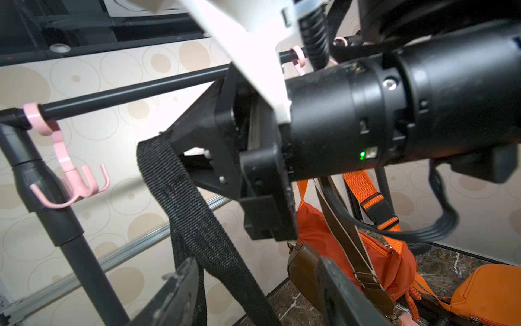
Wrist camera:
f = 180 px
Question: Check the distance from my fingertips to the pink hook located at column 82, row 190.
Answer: About 23.5 cm straight-line.

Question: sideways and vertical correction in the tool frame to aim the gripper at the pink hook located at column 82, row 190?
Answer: The gripper should go 20.4 cm to the left and 3.4 cm down.

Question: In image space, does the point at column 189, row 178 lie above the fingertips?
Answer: Yes.

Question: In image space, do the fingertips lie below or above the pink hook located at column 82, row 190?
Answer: In the frame, the fingertips are below the pink hook located at column 82, row 190.

